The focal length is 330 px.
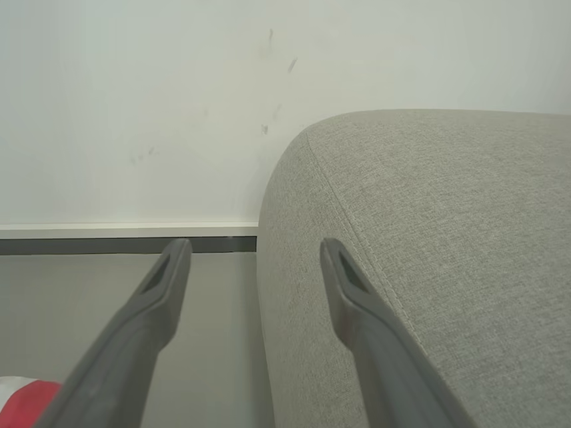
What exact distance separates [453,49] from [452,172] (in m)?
0.343

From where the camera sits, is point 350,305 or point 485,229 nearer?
point 350,305

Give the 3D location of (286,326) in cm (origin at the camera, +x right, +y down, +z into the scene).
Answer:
(0.1, 8.7, 24.2)

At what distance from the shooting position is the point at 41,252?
1.838 feet

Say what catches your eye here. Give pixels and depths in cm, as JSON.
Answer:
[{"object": "white wall", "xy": [40, 94], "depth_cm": 42.5}, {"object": "seat", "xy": [472, 241], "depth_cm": 17.5}]

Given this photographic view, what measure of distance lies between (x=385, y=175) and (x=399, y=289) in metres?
0.098

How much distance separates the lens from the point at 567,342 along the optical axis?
0.417 feet

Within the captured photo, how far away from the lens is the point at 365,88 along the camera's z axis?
48.9 cm

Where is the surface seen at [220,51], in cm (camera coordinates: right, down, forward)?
(-8.5, -21.4, 43.4)

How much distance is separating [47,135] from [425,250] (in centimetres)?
52.7

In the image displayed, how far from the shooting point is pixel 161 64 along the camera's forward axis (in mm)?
432

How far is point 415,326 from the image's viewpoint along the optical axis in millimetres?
151

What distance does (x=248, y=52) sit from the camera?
44.0 cm

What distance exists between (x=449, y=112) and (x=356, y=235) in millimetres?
227

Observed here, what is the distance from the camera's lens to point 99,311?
488mm

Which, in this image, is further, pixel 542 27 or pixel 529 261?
pixel 542 27

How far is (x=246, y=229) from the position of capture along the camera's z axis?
1.920 ft

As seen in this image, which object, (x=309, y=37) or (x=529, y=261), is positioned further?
(x=309, y=37)
